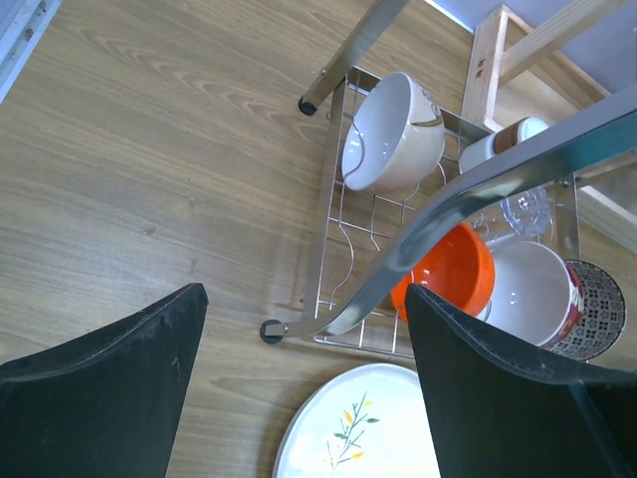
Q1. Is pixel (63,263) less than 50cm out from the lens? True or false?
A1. True

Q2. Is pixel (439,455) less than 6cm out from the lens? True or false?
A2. False

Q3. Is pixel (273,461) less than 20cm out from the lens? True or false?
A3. False

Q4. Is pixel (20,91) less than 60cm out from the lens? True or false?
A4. True

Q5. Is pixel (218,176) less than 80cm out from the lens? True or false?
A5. True

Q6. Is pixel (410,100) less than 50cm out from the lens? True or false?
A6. True

